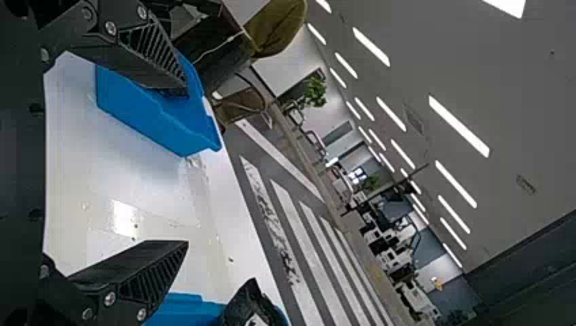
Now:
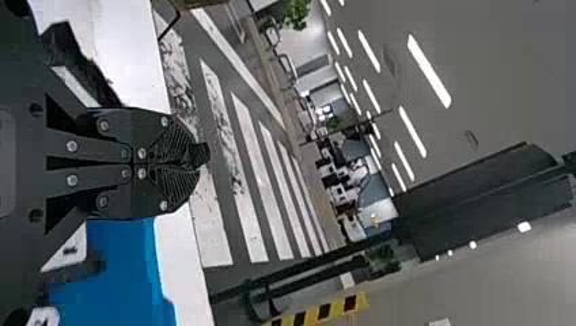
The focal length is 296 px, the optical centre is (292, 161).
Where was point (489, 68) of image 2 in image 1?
[522, 115]
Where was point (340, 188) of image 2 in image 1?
[390, 252]
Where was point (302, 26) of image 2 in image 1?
[322, 102]
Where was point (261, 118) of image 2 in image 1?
[300, 197]
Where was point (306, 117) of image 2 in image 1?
[341, 185]
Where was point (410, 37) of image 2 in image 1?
[431, 97]
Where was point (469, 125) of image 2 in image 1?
[517, 171]
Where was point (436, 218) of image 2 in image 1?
[525, 298]
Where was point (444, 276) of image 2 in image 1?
out of view
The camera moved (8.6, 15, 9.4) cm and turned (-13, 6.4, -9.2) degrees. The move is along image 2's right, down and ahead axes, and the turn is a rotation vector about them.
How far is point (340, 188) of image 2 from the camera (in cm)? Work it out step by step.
In image 1: (390, 252)
Lens distortion: small
With the camera's turn undone = (390, 252) rotated by (13, -6.4, 9.2) degrees = (342, 192)
Shift in y = 192 - 188 = 4 px, too small to triangulate
Depth ~ 958.8 cm
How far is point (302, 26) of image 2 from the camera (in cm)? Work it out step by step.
In image 1: (322, 102)
Lens distortion: small
With the camera's turn undone = (322, 102) rotated by (13, -6.4, 9.2) degrees = (305, 32)
Shift in y = 32 - 26 = 6 px, too small to triangulate
Depth ~ 778.0 cm
